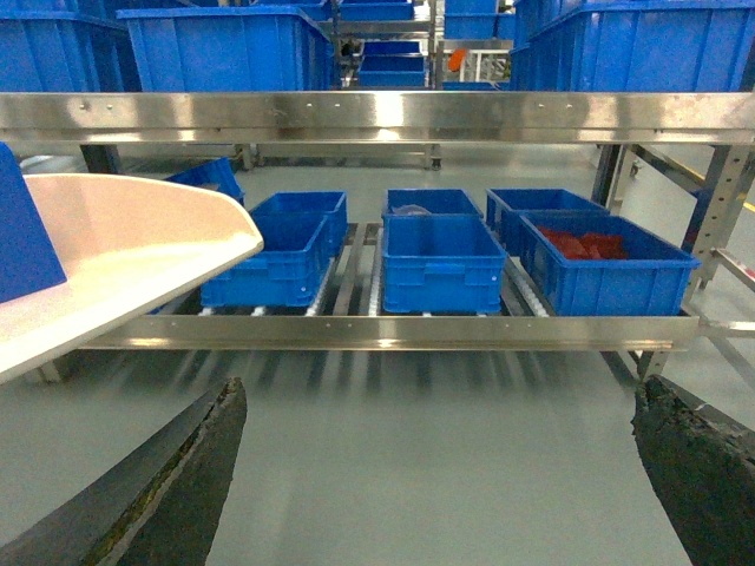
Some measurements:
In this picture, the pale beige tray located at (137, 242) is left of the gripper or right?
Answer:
Left!
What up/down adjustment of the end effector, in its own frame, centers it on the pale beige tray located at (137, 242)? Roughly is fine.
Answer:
The gripper should go 5 cm down.
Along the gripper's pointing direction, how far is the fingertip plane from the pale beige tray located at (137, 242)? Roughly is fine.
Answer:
Estimated 20 cm.
